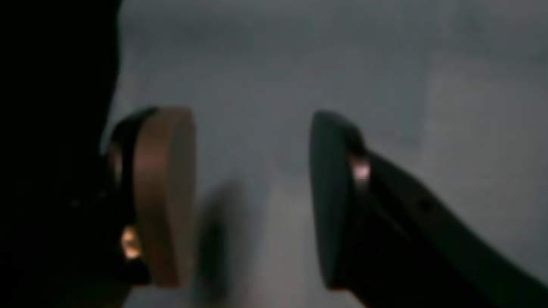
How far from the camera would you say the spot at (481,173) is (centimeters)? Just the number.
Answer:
16.2
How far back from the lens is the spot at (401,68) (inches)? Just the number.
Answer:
6.4
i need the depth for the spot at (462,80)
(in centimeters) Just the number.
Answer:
16.0
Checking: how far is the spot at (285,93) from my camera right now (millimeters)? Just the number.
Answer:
166
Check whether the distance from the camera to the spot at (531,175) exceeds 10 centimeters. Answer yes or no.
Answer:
yes
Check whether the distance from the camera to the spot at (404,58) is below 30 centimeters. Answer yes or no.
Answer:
yes
